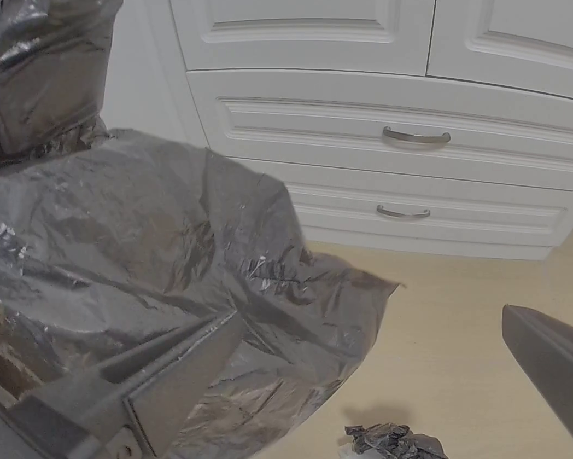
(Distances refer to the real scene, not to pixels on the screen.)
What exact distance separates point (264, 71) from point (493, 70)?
34.2cm

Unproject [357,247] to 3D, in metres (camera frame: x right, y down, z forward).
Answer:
(0.174, 0.046, 0.692)

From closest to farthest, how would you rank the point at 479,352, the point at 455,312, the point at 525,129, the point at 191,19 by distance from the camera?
the point at 525,129 → the point at 191,19 → the point at 479,352 → the point at 455,312

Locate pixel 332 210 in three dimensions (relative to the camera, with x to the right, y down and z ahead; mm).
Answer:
(98, -39, 604)

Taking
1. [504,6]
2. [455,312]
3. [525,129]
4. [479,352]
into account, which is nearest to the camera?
[504,6]

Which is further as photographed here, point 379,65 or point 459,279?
point 459,279

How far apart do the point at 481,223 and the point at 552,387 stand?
0.553 m

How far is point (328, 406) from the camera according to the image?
49.7 cm

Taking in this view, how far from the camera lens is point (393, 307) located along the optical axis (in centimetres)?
58.4

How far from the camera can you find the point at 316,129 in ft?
1.482

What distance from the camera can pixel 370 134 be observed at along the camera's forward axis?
0.422 m

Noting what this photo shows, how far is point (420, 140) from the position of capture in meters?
0.384

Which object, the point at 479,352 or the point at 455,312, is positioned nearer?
the point at 479,352

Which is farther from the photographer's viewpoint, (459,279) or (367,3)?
(459,279)

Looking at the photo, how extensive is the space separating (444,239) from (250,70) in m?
0.522

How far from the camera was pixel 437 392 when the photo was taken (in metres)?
0.458

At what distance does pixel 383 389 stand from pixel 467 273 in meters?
0.330

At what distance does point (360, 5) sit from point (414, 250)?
21.34 inches

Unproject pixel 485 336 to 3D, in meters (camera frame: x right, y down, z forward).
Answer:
(0.395, 0.246, 0.492)

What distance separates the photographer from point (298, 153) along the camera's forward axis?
0.508 m

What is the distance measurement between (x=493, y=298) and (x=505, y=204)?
23.4 cm

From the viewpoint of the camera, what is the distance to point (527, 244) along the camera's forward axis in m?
0.501

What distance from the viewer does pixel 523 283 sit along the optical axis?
52.8cm
